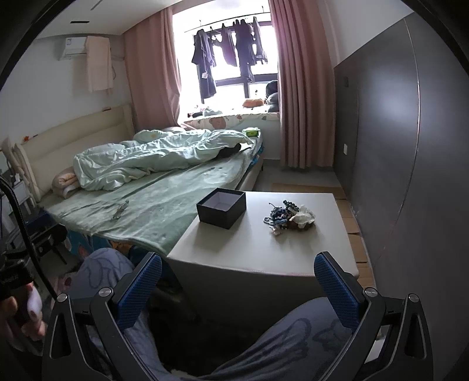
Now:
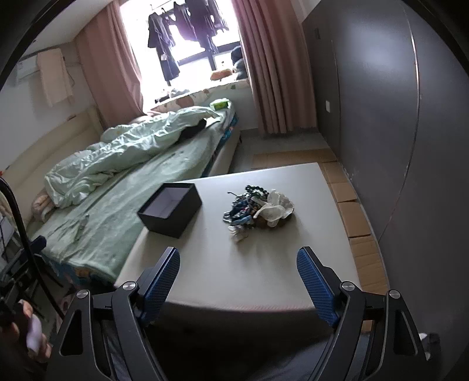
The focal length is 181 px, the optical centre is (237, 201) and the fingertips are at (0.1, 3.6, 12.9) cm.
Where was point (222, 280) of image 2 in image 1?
[266, 257]
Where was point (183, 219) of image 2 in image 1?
[234, 216]
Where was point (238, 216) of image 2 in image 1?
[279, 218]
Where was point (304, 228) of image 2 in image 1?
[321, 232]
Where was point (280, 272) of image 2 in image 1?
[305, 255]
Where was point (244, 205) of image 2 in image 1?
[283, 212]
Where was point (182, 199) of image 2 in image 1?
[236, 201]
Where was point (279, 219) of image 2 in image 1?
[306, 223]
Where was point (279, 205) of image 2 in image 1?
[307, 214]
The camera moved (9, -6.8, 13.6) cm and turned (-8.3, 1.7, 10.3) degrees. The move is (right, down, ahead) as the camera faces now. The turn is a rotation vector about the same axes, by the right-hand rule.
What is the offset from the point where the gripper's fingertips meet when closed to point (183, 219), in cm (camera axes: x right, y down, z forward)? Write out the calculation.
In image 1: (234, 216)
Lens distortion: small
Without the rotation = (234, 216) rotated by (8.3, -1.7, -10.3) degrees = (229, 191)
Disparity in x = 229 - 183 = 46 px
Pixels from centre = 229 - 237 = -8 px
Depth = (focal length × move right - pixels from centre × move ahead) / disparity = (181 × 9 - (-8) × 13.6) / 46 = (1629 - (-108.8)) / 46 = 1737.8 / 46 = 37.8 cm
Right of the camera ≈ -11.6 cm
Down from the camera ≈ 3.8 cm
Offset = (right, down, depth) - fingertips = (-11.6, 3.8, 37.8) - (0.1, 3.6, 12.9) = (-11.7, 0.2, 24.9) cm
Between the fingers? no
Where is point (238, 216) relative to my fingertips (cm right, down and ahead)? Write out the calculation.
In image 1: (279, 218)
Lens distortion: small
Without the rotation = (279, 218) rotated by (8.3, -1.7, -10.3) degrees = (273, 185)
Disparity in x = 273 - 238 = 35 px
Pixels from centre = 273 - 237 = 36 px
Depth = (focal length × move right - pixels from centre × move ahead) / disparity = (181 × 9 - 36 × 13.6) / 35 = (1629 - 489.6) / 35 = 1139.4 / 35 = 32.6 cm
Right of the camera = (x - centre x) × depth / focal length = (238 - 237) × 32.6 / 181 = 0.2 cm
Down from the camera = (y - centre y) × depth / focal length = (216 - 201) × 32.6 / 181 = 2.7 cm
Offset = (right, down, depth) - fingertips = (0.2, 2.7, 32.6) - (0.1, 3.6, 12.9) = (0.1, -0.9, 19.7) cm
Between the fingers? no
